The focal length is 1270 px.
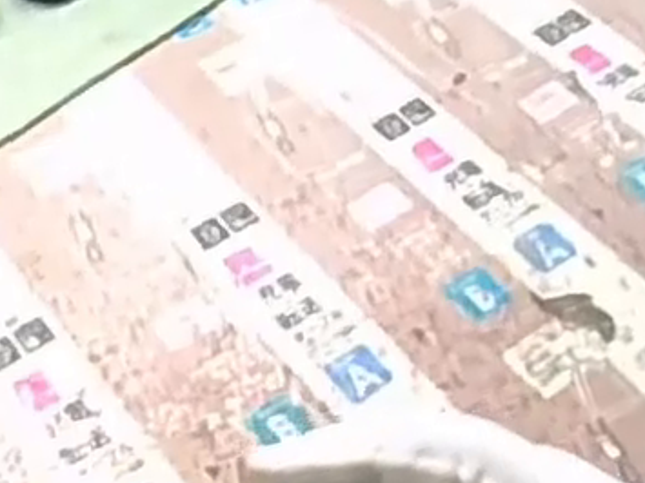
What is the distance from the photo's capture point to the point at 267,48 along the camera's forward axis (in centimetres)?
56.4

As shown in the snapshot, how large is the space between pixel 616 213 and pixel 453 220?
0.065 m

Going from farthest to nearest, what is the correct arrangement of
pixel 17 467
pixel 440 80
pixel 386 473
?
pixel 440 80
pixel 17 467
pixel 386 473

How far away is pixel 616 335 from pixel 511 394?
0.160 feet

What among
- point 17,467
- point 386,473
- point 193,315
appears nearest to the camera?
point 386,473

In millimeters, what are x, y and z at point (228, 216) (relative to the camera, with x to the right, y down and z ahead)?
(-38, -10, 505)

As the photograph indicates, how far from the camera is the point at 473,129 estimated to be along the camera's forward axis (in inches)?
21.13

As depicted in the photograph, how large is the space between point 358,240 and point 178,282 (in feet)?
0.240

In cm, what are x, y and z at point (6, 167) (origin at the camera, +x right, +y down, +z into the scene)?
(-13.0, -3.0, 51.3)

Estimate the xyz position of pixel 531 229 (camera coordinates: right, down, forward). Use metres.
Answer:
(0.082, -0.005, 0.508)

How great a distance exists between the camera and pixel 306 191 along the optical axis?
0.516 meters

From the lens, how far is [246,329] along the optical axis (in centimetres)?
47.2

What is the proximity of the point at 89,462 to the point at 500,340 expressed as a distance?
157mm

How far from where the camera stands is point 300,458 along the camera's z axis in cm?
28.4

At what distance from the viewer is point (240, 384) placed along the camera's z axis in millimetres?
457

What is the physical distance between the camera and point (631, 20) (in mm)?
587

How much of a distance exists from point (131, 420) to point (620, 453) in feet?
0.560

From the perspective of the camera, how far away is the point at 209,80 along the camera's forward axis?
548 millimetres

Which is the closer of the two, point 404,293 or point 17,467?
point 17,467

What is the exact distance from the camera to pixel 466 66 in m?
0.563

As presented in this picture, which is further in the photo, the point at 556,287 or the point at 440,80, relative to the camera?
the point at 440,80

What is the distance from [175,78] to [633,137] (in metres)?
0.196
